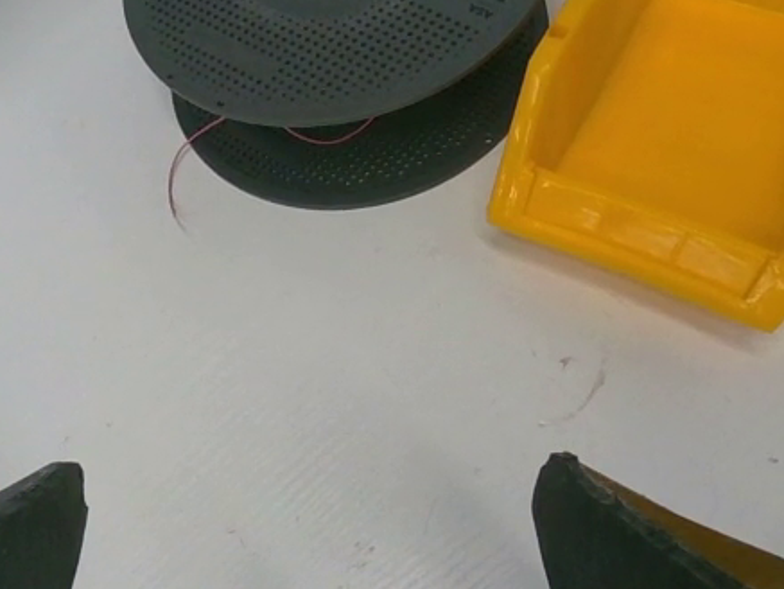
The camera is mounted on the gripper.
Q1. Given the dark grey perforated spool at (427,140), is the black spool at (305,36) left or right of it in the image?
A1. Left

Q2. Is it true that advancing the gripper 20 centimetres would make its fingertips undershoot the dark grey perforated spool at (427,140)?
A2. Yes

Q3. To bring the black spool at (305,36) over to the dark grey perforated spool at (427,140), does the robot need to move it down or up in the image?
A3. Down

